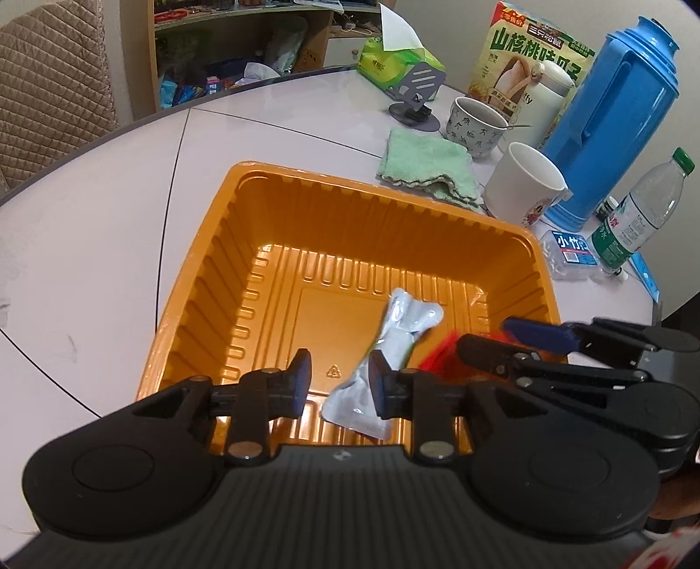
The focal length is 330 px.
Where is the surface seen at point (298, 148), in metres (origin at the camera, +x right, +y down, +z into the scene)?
(-0.051, -0.153, 0.368)

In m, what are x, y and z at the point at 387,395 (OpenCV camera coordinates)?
(0.015, 0.037, 0.097)

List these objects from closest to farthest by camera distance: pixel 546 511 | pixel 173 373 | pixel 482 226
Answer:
pixel 546 511, pixel 173 373, pixel 482 226

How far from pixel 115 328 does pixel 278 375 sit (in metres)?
0.19

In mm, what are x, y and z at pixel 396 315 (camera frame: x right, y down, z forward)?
(42, 30, 247)

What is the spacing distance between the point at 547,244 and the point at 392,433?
29.7 centimetres

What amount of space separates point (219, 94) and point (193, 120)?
0.273ft

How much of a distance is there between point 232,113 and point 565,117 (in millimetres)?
454

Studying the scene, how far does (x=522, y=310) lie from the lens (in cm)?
24.5

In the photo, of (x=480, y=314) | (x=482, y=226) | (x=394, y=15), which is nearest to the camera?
(x=482, y=226)

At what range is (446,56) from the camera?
932mm

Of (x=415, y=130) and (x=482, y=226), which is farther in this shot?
(x=415, y=130)

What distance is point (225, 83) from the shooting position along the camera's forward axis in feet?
2.90

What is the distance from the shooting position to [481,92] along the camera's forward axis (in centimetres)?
47.5

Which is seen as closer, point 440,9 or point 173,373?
point 173,373

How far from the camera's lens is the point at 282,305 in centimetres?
24.9

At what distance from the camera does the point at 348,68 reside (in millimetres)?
552

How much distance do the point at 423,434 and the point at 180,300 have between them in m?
0.15

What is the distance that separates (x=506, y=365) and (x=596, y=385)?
0.05m

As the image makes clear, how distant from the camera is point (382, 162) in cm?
36.4

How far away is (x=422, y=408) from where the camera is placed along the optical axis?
0.08m

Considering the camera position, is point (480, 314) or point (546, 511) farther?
point (480, 314)

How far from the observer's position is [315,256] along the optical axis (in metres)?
0.28
